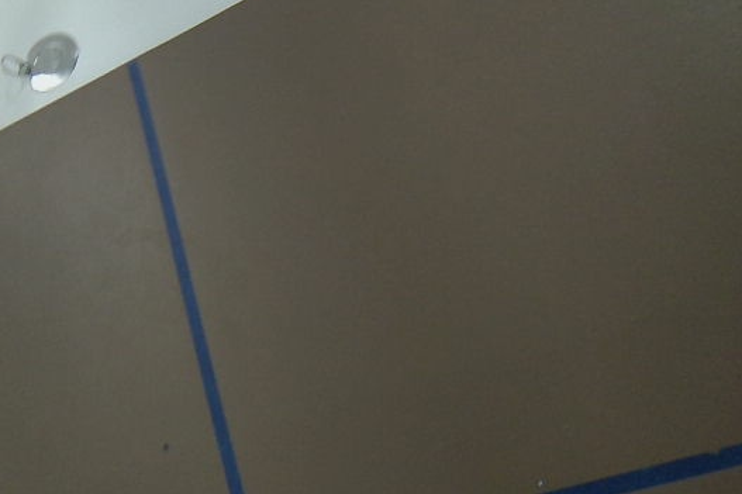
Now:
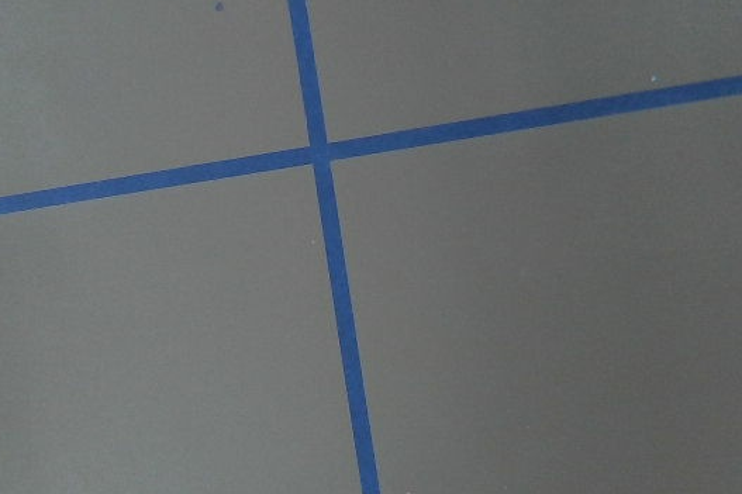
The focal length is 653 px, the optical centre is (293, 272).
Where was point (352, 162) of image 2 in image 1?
out of view
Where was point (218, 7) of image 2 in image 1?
[166, 447]
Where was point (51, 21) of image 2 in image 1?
[50, 468]
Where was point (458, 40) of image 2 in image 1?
[355, 460]
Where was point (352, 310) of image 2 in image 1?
out of view
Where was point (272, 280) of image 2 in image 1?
out of view
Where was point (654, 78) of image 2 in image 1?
[538, 482]
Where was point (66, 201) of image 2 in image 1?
out of view
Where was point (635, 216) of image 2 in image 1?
out of view
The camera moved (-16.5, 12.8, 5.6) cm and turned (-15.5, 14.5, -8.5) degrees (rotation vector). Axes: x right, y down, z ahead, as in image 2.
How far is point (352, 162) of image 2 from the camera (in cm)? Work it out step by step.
Match in image 1: out of view, so can't triangulate
Estimated depth: about 36.6 cm
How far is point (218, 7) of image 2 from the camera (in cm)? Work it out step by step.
Match in image 1: (166, 447)
Lens distortion: small
With the camera's turn undone = (166, 447) rotated by (15.5, -14.5, 8.5) degrees = (-25, 239)
Shift in x = -25 - 218 = -243 px
Pixels from centre = -25 - 293 = -318 px
Depth = (focal length * move right - pixels from centre * move ahead) / shift = (653 * (-16.5) - (-318) * 5.6) / (-243) = (-10774.5 - (-1780.8)) / (-243) = -8993.7 / (-243) = 37.0 cm
